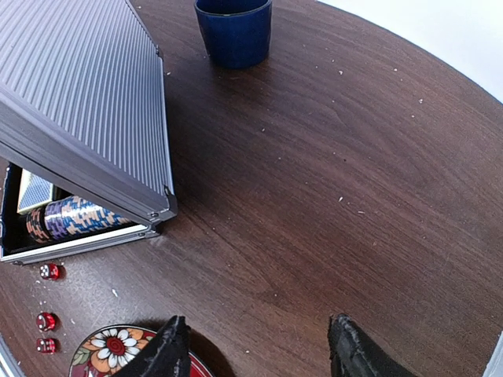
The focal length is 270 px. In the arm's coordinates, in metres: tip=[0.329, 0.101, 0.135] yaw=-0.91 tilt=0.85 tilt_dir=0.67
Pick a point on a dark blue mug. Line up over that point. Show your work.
Dark blue mug: at (234, 27)
Spot straight below the gripper: (263, 315)
Error right in the picture ≈ -0.022 m
Error up in the picture ≈ 0.270 m
Picture right, in the arm's axes = (cos(yaw), sin(yaw)) = (cos(-0.91), sin(-0.91)) = (0.614, -0.790)
Picture up, in the arm's axes = (-sin(yaw), cos(yaw)) = (0.790, 0.614)
Move = error right × picture right + error up × picture up = -0.022 × (0.614, -0.790) + 0.270 × (0.790, 0.614) = (0.200, 0.183) m
New position = tip + move = (0.329, 0.101) + (0.200, 0.183) = (0.529, 0.284) m
Length of the move = √(0.200² + 0.183²) = 0.271 m
Lined up to begin with (within 0.02 m)? 0.271 ≥ 0.02, so no
